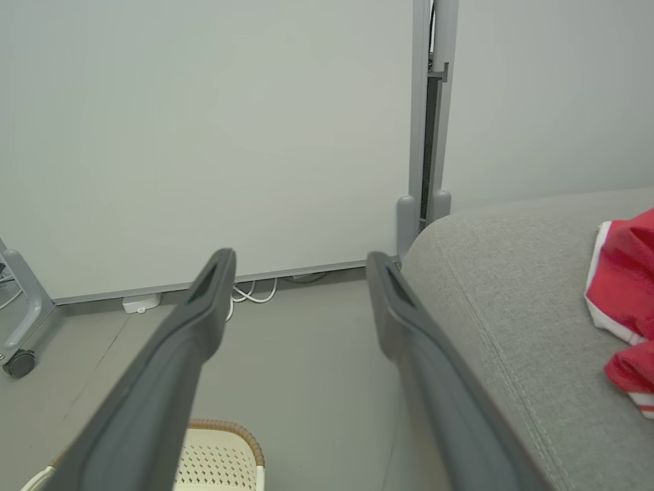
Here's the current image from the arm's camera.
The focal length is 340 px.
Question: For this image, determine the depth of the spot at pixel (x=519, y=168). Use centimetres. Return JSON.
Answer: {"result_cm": 74.7}

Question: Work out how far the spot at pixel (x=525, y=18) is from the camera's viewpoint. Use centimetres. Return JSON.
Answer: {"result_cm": 58.7}

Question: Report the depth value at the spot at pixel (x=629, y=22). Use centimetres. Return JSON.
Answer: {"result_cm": 59.2}

